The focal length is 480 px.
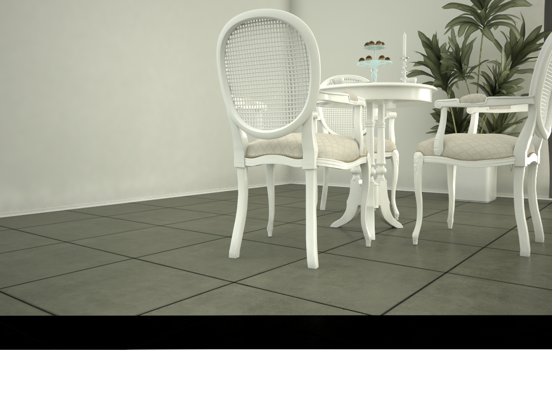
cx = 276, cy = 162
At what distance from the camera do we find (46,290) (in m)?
1.68

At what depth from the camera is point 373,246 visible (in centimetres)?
239

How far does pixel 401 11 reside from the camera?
203 inches

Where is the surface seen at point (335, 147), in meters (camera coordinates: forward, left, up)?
(2.08, -0.26, 0.06)

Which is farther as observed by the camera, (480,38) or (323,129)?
(480,38)

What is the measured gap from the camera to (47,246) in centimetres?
240

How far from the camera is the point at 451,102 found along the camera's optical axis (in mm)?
2289

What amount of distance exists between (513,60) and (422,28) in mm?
1169

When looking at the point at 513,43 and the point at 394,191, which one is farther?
the point at 513,43

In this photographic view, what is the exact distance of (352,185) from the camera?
2849 mm

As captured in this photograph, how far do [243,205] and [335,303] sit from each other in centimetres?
75

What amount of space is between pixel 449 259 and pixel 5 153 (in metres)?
3.01

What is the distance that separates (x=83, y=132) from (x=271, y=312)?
115 inches

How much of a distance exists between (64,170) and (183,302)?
2.58 meters

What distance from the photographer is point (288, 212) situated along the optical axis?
3.59 meters

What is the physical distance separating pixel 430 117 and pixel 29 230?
3868 mm

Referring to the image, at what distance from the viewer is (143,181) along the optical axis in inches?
170

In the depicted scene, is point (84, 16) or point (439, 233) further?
point (84, 16)

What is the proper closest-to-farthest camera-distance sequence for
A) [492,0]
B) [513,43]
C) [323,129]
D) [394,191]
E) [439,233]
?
[439,233] < [394,191] < [323,129] < [513,43] < [492,0]

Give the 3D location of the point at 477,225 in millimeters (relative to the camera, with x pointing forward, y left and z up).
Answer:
(3018, -1277, -400)

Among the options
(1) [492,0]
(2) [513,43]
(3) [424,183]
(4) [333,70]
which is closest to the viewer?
(2) [513,43]

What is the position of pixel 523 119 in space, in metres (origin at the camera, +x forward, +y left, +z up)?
(4.25, -2.21, 0.38)

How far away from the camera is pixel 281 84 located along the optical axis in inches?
233
